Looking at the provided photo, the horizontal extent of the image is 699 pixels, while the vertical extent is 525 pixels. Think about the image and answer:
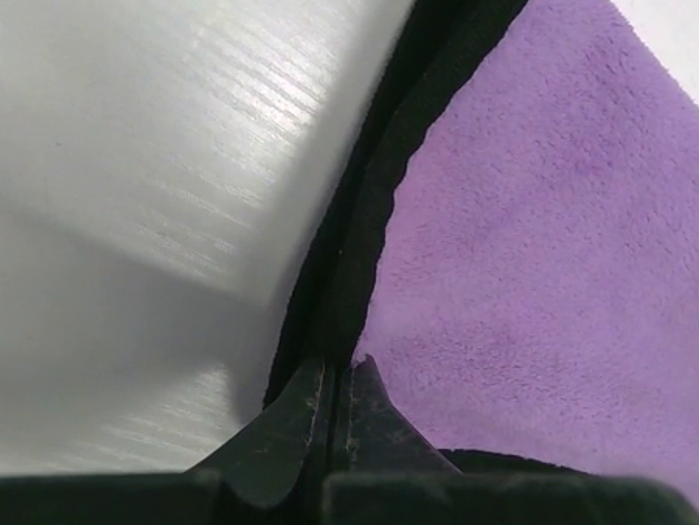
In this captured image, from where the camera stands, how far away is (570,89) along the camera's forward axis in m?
0.154

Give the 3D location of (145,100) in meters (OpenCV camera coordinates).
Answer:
(-0.039, -0.031, 0.118)

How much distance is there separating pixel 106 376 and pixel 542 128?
0.396ft

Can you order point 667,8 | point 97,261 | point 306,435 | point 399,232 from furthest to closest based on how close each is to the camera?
point 667,8, point 399,232, point 97,261, point 306,435

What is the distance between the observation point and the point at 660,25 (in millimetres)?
171

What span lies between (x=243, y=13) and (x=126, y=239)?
0.166ft

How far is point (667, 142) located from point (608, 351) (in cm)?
6.7

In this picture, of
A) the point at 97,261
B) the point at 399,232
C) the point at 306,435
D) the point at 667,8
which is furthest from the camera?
the point at 667,8

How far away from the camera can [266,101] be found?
0.421 ft

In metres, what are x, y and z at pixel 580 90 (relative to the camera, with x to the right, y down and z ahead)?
(0.059, -0.044, 0.155)

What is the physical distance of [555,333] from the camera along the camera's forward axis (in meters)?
0.179

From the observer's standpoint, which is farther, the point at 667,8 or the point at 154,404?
the point at 667,8

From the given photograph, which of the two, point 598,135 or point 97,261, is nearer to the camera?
point 97,261

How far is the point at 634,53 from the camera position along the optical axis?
6.26 inches

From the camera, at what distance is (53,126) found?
11.2 centimetres

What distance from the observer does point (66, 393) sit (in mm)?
130

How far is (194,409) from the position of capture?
14.6 cm

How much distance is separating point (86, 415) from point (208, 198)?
5.6 cm

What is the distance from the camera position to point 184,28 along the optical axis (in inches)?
4.58

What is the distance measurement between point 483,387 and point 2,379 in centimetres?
12.1

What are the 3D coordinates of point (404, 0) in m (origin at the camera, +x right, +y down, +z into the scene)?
(0.012, -0.057, 0.134)

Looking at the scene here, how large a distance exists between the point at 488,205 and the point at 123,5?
0.305 feet

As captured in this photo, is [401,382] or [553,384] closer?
[401,382]
